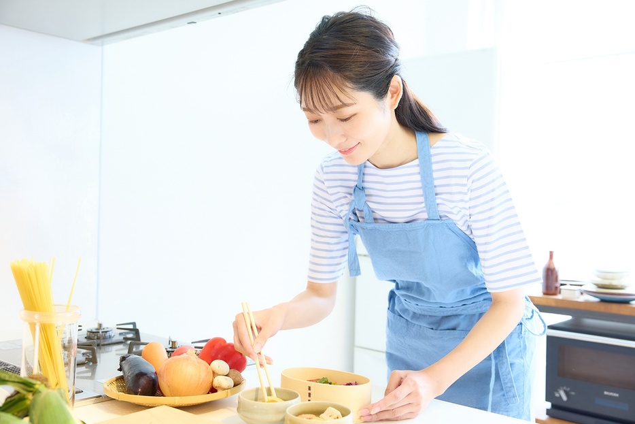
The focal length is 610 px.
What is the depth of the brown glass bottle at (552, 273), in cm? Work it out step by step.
Endpoints: (551, 250), (551, 295)
True span: about 18.9 cm
Span in pixels = 295 - 250 = 45 px
Depth = focal length * true span / span in pixels = 610 * 18.9 / 45 = 256.2 cm
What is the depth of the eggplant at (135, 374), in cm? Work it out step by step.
Endpoints: (138, 355), (138, 395)
True span: about 6.4 cm
Span in pixels = 395 - 355 = 40 px
Depth = focal length * true span / span in pixels = 610 * 6.4 / 40 = 97.6 cm
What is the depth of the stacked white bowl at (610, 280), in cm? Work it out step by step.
Endpoints: (591, 279), (628, 280)
True span: about 14.5 cm
Span in pixels = sqrt((628 - 591)^2 + (280 - 279)^2) = 37 px
Depth = focal length * true span / span in pixels = 610 * 14.5 / 37 = 239.1 cm
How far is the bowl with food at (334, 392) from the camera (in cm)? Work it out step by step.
Endpoints: (284, 369), (368, 404)
True span: about 14.6 cm
Span in pixels = sqrt((368 - 284)^2 + (404 - 369)^2) = 91 px
Depth = focal length * true span / span in pixels = 610 * 14.6 / 91 = 97.9 cm
